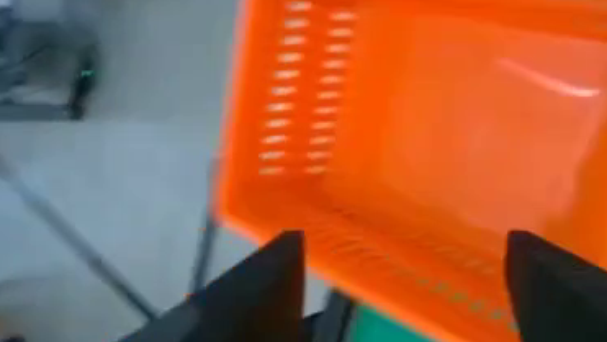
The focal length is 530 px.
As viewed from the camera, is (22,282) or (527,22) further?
(22,282)

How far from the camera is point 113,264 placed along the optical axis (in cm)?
227.7

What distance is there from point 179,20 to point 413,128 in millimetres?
1769

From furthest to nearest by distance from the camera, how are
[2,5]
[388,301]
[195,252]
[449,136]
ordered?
1. [2,5]
2. [195,252]
3. [449,136]
4. [388,301]

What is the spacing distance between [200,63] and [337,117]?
162.7 centimetres

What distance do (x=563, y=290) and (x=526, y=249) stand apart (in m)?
0.02

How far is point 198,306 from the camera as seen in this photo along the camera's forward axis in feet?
0.24

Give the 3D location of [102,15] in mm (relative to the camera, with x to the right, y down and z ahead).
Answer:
(-789, -617, 2190)

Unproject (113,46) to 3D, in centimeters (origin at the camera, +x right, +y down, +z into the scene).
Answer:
(-73.0, -48.5, 215.1)

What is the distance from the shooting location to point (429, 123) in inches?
8.93

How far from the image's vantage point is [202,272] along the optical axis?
186.5cm

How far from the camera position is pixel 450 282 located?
0.646ft

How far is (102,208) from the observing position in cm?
230.8

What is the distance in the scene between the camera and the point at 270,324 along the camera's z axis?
0.07 meters

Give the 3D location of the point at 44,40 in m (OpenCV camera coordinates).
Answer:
(-1.137, -0.583, 2.483)

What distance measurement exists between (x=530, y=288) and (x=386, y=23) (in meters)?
0.17

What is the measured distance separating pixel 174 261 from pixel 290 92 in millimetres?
1850

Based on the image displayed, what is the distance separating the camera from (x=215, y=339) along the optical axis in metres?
0.06

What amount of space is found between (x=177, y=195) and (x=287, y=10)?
70.34 inches

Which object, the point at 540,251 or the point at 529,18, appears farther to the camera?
the point at 529,18

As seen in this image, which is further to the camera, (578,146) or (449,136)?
(449,136)

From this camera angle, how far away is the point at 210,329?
6.6cm

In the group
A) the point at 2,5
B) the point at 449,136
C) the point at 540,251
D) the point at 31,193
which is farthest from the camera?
the point at 31,193
